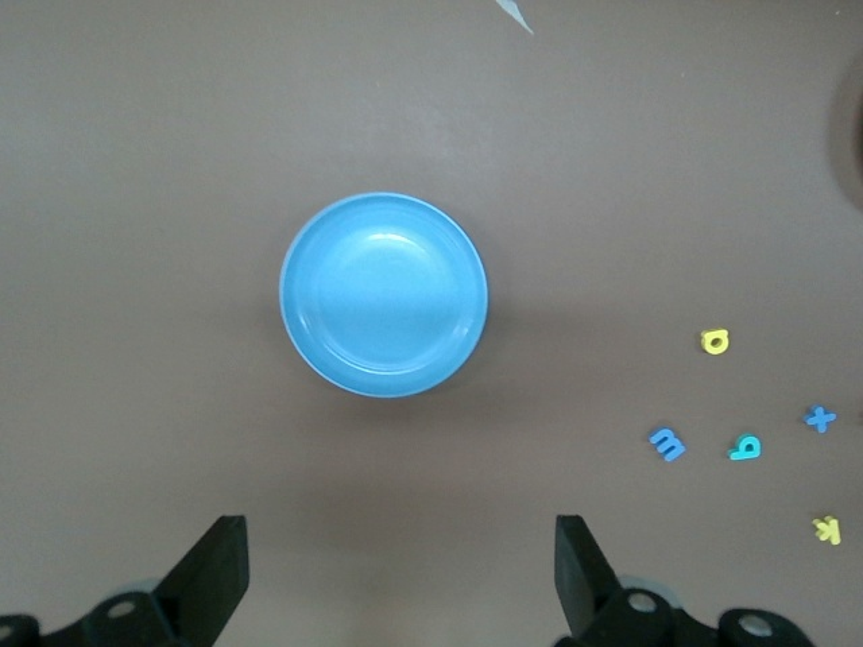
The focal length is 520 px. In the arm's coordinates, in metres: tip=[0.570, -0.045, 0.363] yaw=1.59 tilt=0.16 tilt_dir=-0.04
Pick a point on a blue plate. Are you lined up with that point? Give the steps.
Blue plate: at (382, 290)
Going straight down, the gripper lands at: (428, 302)
Gap right in the image ≈ -0.044 m
Gap up in the image ≈ 0.013 m
Image right, in the arm's axes = (cos(yaw), sin(yaw)) = (cos(1.59), sin(1.59)) = (-0.019, 1.000)
Image up, in the arm's axes = (-sin(yaw), cos(yaw)) = (-1.000, -0.019)
Move = gap right × image right + gap up × image up = -0.044 × (-0.019, 1.000) + 0.013 × (-1.000, -0.019) = (-0.012, -0.044) m
Target = tip + move = (0.570, -0.045) + (-0.012, -0.044) = (0.558, -0.089) m
Distance to move = √((-0.012)² + (-0.044)²) = 0.046 m
Lined up (within 0.02 m)? 0.046 ≥ 0.02, so no
